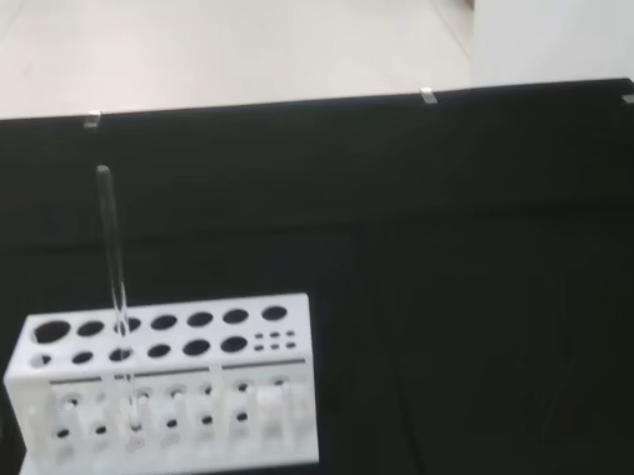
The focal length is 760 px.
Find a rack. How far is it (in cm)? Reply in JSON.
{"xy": [165, 380], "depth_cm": 62.5}
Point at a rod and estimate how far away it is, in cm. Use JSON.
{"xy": [114, 261], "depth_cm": 55.8}
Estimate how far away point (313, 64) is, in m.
3.110
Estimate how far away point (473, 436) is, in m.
0.632
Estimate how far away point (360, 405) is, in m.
0.660
